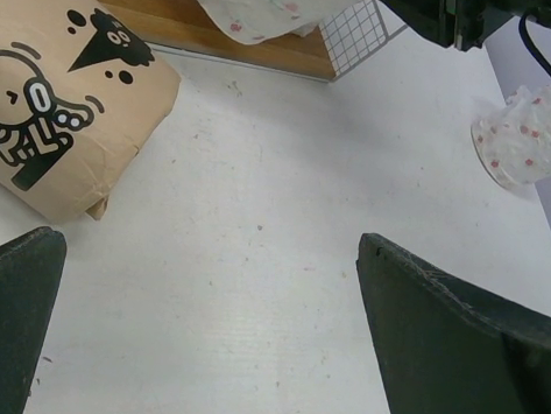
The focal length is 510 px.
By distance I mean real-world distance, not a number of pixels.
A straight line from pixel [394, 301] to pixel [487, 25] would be 28.4 cm long.
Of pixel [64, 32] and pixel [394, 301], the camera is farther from pixel [64, 32].
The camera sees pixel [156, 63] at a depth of 26.4 cm.
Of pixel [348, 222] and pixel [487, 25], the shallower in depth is pixel [487, 25].
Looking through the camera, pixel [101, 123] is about 22.5 cm away.
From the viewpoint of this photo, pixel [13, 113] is 21.1 cm away.
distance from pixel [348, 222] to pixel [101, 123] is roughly 29.5 cm
